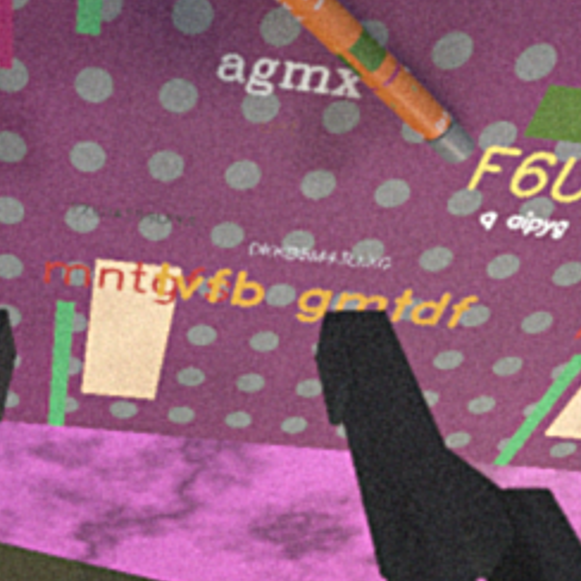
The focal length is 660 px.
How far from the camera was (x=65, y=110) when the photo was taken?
138 millimetres

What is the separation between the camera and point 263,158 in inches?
6.12

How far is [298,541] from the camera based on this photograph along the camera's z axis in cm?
28.4

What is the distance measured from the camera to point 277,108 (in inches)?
5.78

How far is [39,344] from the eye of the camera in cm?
18.7

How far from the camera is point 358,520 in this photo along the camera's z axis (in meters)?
0.277

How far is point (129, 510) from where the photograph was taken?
0.838ft

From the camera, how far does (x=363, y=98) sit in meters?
0.149

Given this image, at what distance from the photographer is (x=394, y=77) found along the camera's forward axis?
138 mm
